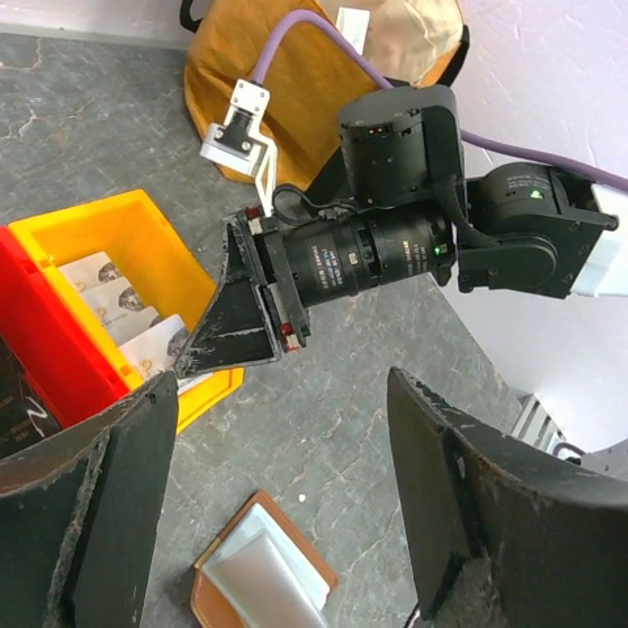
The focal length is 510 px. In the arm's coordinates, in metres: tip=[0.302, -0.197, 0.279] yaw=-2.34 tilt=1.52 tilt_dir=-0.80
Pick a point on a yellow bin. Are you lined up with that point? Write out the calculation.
Yellow bin: at (124, 225)
Going straight down, the gripper lands at: (49, 555)
Error right in the image ≈ -0.018 m (as if seen from straight overhead; perspective puts the point's pixel right of the landing spot)
Error up in the image ≈ 0.244 m
Image right, in the arm's axes = (cos(yaw), sin(yaw)) = (cos(-2.34), sin(-2.34)) = (-0.696, -0.718)
Image up, in the arm's axes = (-sin(yaw), cos(yaw)) = (0.718, -0.696)
Move = error right * image right + error up * image up = -0.018 * (-0.696, -0.718) + 0.244 * (0.718, -0.696) = (0.188, -0.157) m
Goal = tip + move = (0.302, -0.197) + (0.188, -0.157) = (0.490, -0.354) m
Distance to move = sqrt(0.188^2 + (-0.157)^2) = 0.245 m
Lined up (within 0.02 m)? 0.245 >= 0.02, so no
